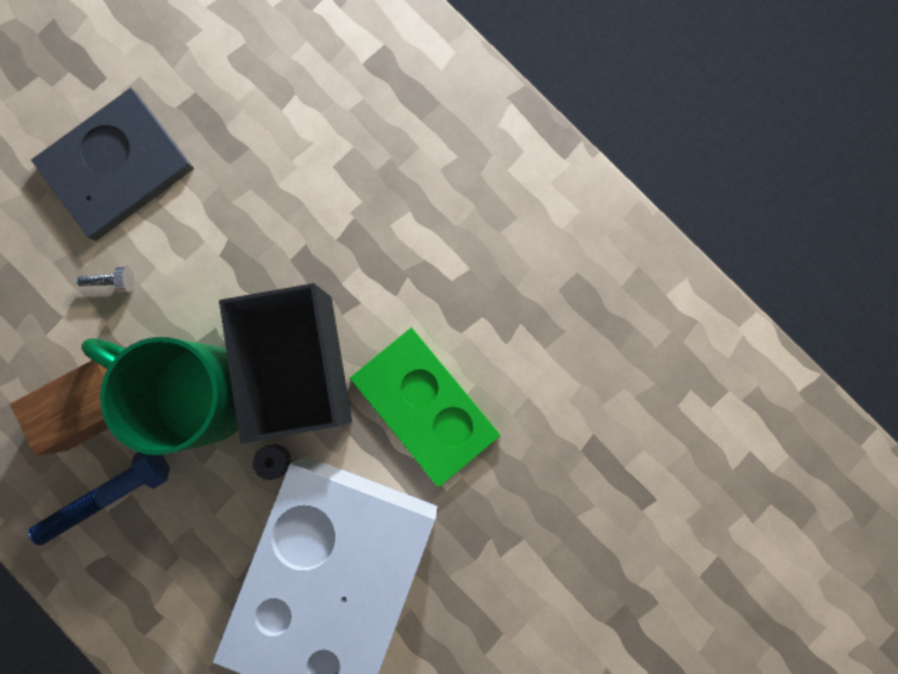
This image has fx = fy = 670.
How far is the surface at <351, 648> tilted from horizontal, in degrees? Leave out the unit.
0

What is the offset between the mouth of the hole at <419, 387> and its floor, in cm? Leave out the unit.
0.4

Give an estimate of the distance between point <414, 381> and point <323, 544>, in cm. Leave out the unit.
13.0

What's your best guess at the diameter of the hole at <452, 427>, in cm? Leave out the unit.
3.0

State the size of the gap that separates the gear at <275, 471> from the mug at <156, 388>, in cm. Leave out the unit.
2.3

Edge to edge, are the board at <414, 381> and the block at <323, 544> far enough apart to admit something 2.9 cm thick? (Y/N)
N.

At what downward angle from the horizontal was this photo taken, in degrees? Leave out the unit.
85

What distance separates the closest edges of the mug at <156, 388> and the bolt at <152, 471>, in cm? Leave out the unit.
1.3

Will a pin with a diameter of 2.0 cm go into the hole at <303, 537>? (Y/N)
Y.

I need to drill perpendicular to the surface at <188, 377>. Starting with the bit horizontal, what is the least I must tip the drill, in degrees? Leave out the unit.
90

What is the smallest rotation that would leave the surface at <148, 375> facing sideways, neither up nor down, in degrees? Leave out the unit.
0

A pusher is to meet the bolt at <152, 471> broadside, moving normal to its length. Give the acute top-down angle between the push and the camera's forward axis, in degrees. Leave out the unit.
31

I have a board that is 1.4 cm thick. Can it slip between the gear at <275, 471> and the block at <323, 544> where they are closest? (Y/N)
N.

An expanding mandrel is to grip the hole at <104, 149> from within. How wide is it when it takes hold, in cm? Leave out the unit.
3.8

